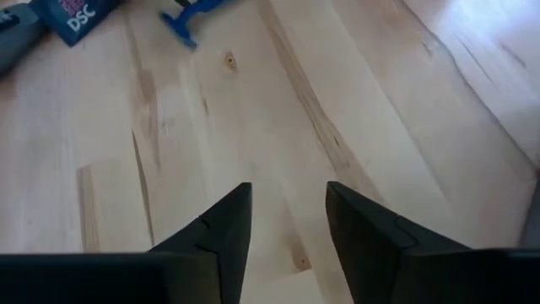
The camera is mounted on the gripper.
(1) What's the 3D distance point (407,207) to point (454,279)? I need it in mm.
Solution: around 126 mm
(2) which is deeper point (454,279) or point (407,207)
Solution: point (407,207)
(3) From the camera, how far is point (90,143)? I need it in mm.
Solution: around 197 mm
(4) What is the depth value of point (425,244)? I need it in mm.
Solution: around 61 mm
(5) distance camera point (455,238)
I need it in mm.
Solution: around 151 mm
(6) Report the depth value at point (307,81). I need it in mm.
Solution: around 196 mm
